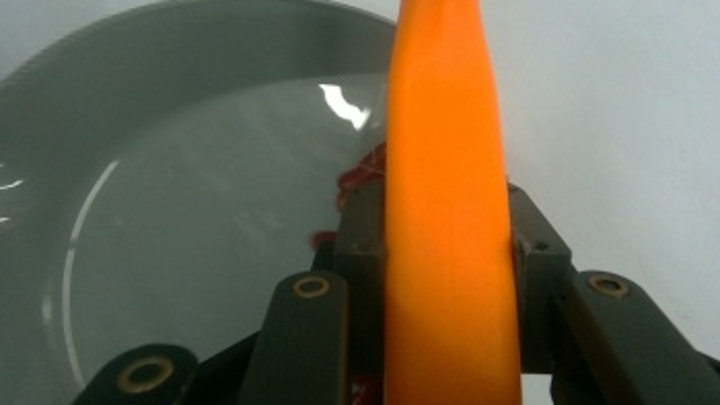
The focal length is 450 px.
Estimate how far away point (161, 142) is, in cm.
17.0
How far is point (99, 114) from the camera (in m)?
0.153
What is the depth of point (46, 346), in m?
0.148
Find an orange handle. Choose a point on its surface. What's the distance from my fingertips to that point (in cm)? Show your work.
Where the fingertips would meet: pixel (427, 216), depth ~ 11.2 cm
Orange handle: pixel (451, 352), depth ~ 7.3 cm
Forward = object depth - fingertip depth = 7.3 - 11.2 = -3.9 cm
Right of the fingertips ~ 0.1 cm
Down from the fingertips ~ 2.0 cm
Distance = sqrt(forward**2 + right**2 + down**2) = sqrt((-3.9)**2 + 0.1**2 + 2.0**2) = 4.4 cm
